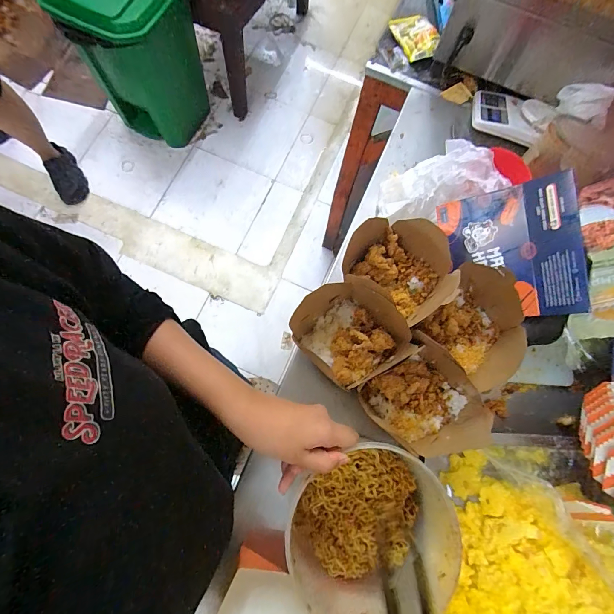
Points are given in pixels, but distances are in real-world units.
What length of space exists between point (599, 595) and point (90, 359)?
622 millimetres

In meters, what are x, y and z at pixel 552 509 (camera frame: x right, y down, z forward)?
(0.307, 0.253, 0.420)

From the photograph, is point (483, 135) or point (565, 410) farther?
point (483, 135)

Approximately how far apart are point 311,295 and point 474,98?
54.7 cm

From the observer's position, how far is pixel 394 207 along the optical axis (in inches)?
19.83

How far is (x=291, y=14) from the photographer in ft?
6.201

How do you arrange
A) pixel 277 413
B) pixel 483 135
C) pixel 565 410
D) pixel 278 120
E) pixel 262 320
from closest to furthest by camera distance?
1. pixel 277 413
2. pixel 565 410
3. pixel 483 135
4. pixel 262 320
5. pixel 278 120

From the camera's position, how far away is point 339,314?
1.529 ft

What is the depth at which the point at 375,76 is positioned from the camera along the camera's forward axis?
670mm

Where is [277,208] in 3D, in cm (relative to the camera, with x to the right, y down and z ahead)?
(-13.5, -44.7, 153.0)

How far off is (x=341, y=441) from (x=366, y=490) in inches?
4.36

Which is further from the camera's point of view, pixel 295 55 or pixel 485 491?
pixel 295 55

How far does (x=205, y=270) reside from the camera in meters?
1.460

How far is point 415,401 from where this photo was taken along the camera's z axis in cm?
43.6

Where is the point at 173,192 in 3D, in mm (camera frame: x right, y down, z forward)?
(-597, -513, 1502)

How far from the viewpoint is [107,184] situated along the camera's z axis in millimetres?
1558

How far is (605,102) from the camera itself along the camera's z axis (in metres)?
0.558

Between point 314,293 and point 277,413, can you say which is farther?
point 314,293

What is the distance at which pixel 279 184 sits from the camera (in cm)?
157.6

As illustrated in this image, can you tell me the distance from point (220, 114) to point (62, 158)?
74.0 cm

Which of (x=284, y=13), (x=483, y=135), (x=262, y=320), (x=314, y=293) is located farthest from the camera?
(x=284, y=13)

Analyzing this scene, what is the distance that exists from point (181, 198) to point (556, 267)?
1.455 meters

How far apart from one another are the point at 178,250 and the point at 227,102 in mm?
807
